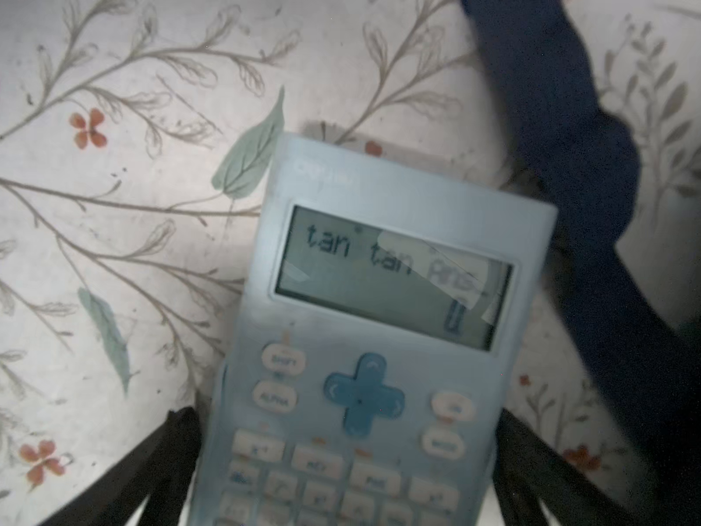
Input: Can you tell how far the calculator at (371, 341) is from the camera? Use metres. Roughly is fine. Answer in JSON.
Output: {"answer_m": 0.08}
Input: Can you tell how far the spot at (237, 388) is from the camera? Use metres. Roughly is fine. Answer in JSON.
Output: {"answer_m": 0.08}
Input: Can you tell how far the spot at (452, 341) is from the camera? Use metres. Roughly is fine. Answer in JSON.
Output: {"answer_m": 0.08}
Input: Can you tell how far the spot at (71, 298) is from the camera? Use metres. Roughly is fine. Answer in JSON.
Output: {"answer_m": 0.09}
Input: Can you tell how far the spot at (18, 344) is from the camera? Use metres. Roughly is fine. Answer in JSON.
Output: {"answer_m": 0.09}
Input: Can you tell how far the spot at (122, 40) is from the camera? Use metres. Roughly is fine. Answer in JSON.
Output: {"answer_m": 0.09}
